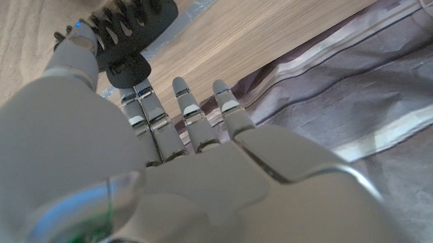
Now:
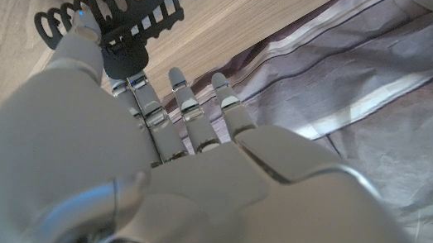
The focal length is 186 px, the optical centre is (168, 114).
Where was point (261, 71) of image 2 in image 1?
[270, 95]
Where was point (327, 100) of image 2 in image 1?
[346, 125]
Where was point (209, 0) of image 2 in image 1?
[212, 30]
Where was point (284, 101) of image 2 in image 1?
[298, 127]
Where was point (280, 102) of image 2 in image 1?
[293, 129]
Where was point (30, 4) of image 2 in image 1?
[22, 48]
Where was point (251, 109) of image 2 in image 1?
hidden
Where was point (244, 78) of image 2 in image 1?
[253, 101]
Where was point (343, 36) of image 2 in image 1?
[360, 57]
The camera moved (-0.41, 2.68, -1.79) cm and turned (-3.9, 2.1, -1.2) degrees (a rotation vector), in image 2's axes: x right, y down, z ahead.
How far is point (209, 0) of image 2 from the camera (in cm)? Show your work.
Match in image 1: (212, 30)
Lens distortion: small, but non-square pixels can throw off triangulation
Estimated depth ≈ 23.8 cm
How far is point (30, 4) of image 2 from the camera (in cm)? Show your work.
Match in image 1: (22, 48)
Lens distortion: small, but non-square pixels can throw off triangulation
Estimated depth ≈ 17.2 cm
